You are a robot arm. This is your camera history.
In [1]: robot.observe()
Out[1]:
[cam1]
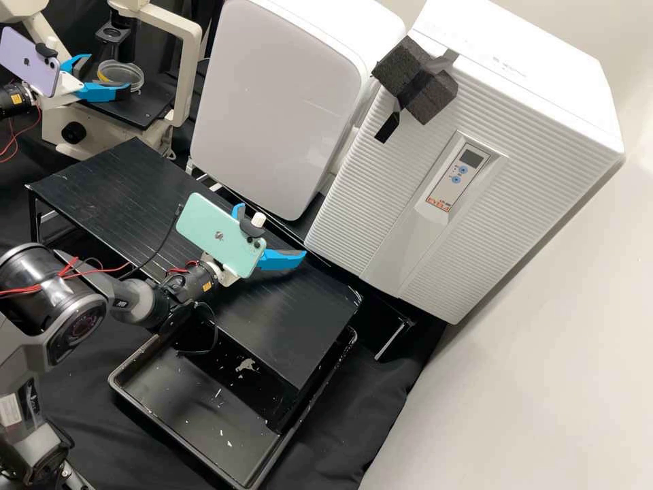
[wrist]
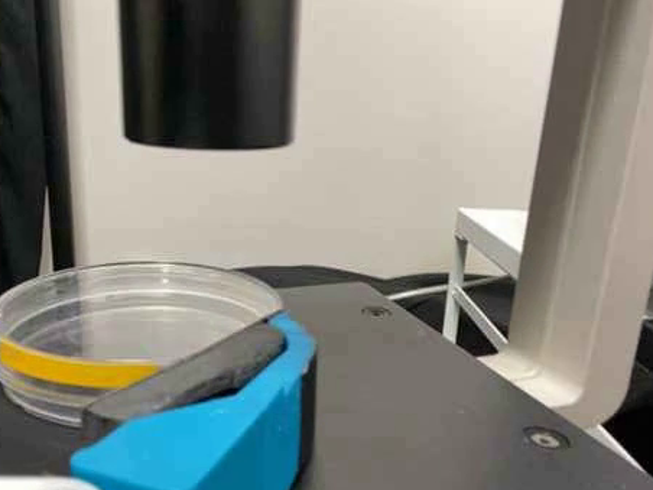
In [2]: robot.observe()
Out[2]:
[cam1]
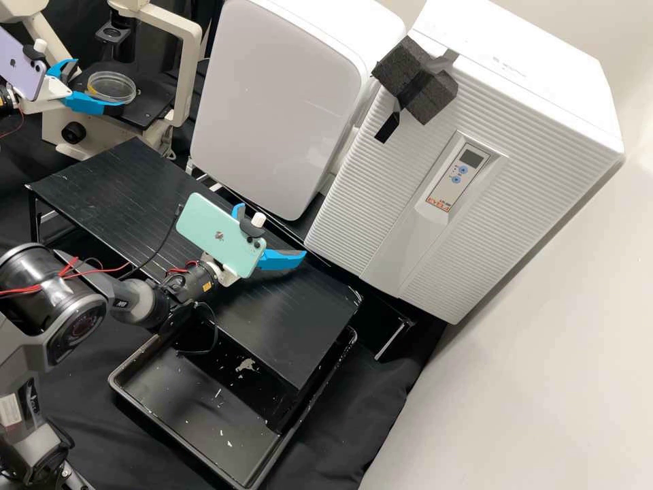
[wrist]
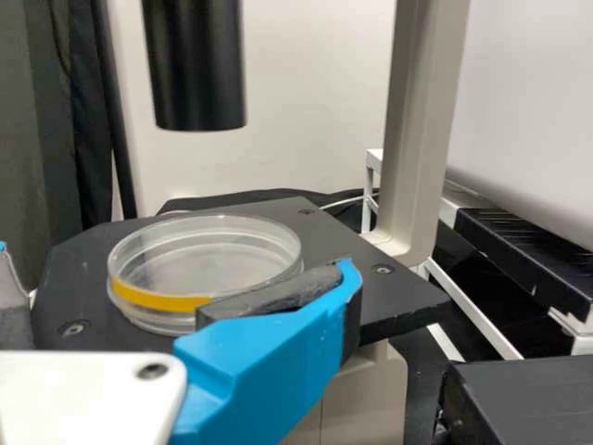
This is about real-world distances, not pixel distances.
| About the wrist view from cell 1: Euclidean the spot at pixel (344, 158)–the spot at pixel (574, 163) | 27.8 in |
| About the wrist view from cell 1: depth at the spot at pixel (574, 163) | 9.0 in |
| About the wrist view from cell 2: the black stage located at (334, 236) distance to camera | 10.7 in |
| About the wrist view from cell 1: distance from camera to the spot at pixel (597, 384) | 9.1 in |
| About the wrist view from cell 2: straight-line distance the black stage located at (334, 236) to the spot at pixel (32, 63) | 32.0 in |
